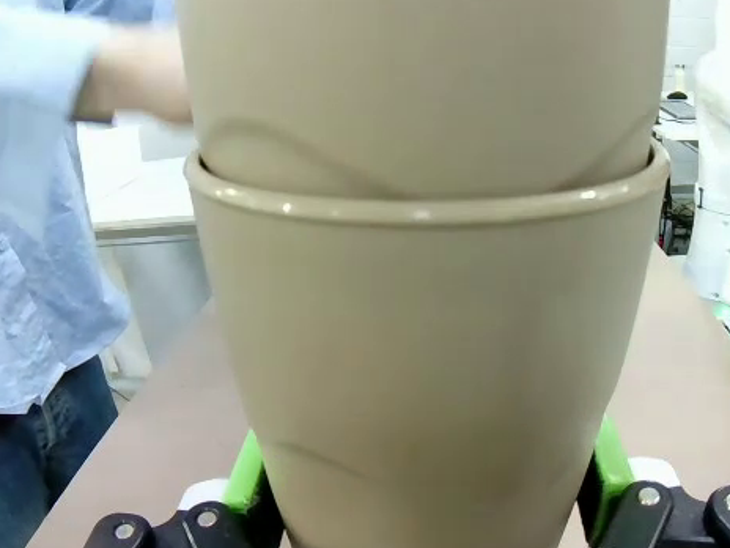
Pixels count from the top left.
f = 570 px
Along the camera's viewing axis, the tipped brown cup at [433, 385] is seven centimetres out.
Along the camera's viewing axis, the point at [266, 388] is eight centimetres out.
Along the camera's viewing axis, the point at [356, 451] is eight centimetres out.
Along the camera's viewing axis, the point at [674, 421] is forty-one centimetres out.
